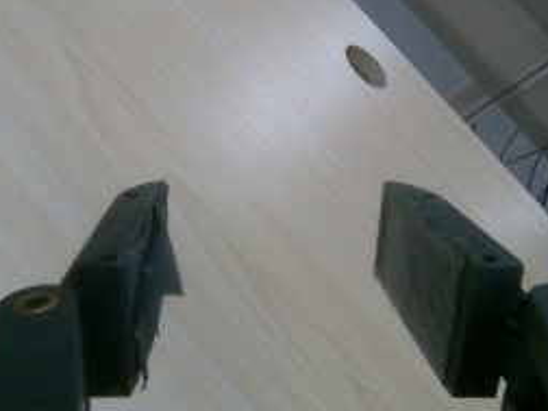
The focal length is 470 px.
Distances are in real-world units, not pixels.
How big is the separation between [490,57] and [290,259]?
1.22 m

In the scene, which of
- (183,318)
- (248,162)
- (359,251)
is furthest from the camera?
(359,251)

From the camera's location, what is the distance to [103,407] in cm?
17.2

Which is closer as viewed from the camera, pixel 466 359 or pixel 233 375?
pixel 466 359

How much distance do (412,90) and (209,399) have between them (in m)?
0.38

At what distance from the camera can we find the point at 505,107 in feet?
4.16

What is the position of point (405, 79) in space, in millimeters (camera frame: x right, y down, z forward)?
(129, -126, 478)

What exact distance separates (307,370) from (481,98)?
1279 mm

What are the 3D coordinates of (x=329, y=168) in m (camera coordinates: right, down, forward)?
(0.037, -0.026, 0.328)

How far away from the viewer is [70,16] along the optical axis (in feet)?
0.81

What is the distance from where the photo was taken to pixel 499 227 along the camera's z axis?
446 millimetres

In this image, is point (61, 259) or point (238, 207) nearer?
point (61, 259)

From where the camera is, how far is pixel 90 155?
0.708 feet

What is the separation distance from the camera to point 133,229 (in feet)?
0.26

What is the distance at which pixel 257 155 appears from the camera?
0.949 feet

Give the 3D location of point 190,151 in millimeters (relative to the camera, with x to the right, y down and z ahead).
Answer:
(-46, -30, 256)

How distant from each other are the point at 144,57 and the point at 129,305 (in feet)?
0.75

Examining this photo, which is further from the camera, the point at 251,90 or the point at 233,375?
the point at 251,90

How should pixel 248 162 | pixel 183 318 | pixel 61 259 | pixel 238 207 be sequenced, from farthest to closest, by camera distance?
pixel 248 162
pixel 238 207
pixel 183 318
pixel 61 259

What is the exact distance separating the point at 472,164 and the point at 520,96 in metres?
0.90

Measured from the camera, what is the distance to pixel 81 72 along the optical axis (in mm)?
235

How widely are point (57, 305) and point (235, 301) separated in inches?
6.69

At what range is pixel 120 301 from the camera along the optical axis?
7.0 centimetres
